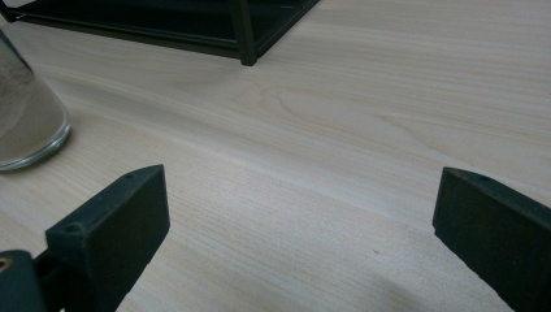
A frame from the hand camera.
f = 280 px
At what distance from the camera does pixel [393, 264] appear?
A: 23.9 cm
B: 14.8 cm
Answer: B
At what distance from the camera does pixel [47, 91] appear?
A: 7.1 cm
B: 23.0 cm
C: 12.8 cm
D: 4.0 cm
Answer: B
At what distance from the camera does pixel [407, 116] appear?
A: 22.4 cm
B: 31.7 cm
C: 11.2 cm
D: 15.9 cm
Answer: A
At what distance from the camera does pixel [254, 226] appear?
A: 4.4 cm
B: 8.6 cm
C: 17.2 cm
Answer: C
At what distance from the camera does pixel [324, 216] appear?
A: 33.9 cm
B: 67.2 cm
C: 8.7 cm
D: 17.1 cm
Answer: D
At what distance from the camera does pixel [177, 193] appear?
A: 19.6 cm
B: 6.0 cm
C: 3.3 cm
D: 10.9 cm
Answer: A
